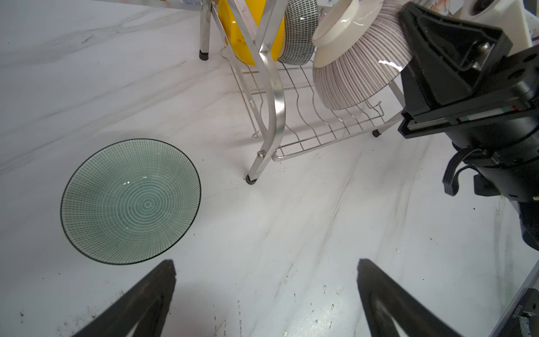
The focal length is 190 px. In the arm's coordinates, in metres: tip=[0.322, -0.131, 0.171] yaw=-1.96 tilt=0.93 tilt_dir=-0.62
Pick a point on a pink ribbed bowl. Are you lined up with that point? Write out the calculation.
Pink ribbed bowl: pixel (356, 73)
Where the gripper would land, going straight down: (225, 264)
Gap right in the image ≈ 0.082 m
Gap up in the image ≈ 0.145 m
Image right, in the arm's axes = (cos(yaw), sin(yaw)) = (cos(-1.96), sin(-1.96)) = (-0.379, -0.925)
Image up, in the arm's axes = (-sin(yaw), cos(yaw)) = (0.925, -0.379)
Move = gap right × image right + gap up × image up = 0.082 × (-0.379, -0.925) + 0.145 × (0.925, -0.379) = (0.103, -0.131) m
Goal = tip + move = (0.322, -0.131) + (0.103, -0.131) = (0.425, -0.262) m
Length of the move = √(0.103² + (-0.131)²) = 0.167 m
Lined up (within 0.02 m)? 0.167 ≥ 0.02, so no
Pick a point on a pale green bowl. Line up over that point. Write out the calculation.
Pale green bowl: pixel (130, 200)
Where the gripper would land, going straight down: (225, 264)
Gap right in the image ≈ -0.114 m
Gap up in the image ≈ 0.062 m
Image right, in the arm's axes = (cos(yaw), sin(yaw)) = (cos(-1.96), sin(-1.96)) = (-0.379, -0.925)
Image up, in the arm's axes = (-sin(yaw), cos(yaw)) = (0.925, -0.379)
Move = gap right × image right + gap up × image up = -0.114 × (-0.379, -0.925) + 0.062 × (0.925, -0.379) = (0.101, 0.082) m
Goal = tip + move = (0.322, -0.131) + (0.101, 0.082) = (0.423, -0.049) m
Length of the move = √(0.101² + 0.082²) = 0.130 m
Lined up before the move (within 0.02 m)? 0.130 ≥ 0.02, so no
